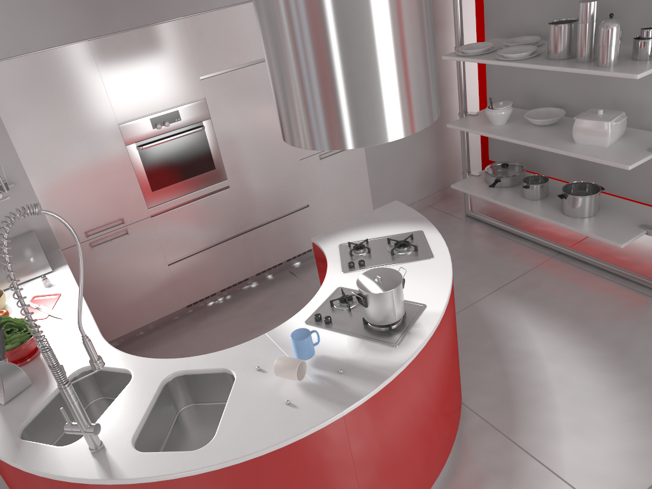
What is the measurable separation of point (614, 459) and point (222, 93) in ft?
10.3

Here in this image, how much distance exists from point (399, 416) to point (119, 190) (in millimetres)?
2445

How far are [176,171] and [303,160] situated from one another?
3.28 feet

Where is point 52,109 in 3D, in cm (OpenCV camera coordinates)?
(-161, -79, 333)

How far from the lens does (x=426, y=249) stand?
2817mm

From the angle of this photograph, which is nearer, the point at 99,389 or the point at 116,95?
the point at 99,389

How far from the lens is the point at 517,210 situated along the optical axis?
159 inches

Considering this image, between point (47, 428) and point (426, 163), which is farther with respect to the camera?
point (426, 163)

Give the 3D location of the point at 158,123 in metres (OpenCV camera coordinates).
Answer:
(-1.09, -0.79, 3.68)

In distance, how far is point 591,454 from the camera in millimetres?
2661

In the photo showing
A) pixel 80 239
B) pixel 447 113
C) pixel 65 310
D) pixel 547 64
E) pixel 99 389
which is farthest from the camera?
pixel 447 113

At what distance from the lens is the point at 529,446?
2.76m

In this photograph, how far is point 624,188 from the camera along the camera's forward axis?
12.8 feet

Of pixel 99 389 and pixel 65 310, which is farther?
pixel 65 310

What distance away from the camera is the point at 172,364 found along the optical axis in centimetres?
237

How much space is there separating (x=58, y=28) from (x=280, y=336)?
2.24 meters

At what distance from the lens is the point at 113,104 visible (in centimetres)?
350

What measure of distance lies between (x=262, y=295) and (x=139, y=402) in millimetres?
2196

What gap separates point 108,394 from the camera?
252cm

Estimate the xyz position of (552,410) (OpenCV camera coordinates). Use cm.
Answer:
(117, 86, 293)

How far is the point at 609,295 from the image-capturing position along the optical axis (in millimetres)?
3653

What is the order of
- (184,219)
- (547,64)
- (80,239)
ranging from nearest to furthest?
(547,64) < (80,239) < (184,219)

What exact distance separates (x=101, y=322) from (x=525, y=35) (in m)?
3.65
